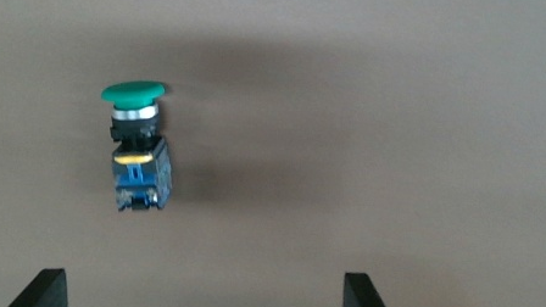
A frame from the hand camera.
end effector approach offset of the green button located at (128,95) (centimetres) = 12.5
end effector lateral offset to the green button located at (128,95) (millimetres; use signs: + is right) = -55
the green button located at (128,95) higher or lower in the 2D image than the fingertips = higher
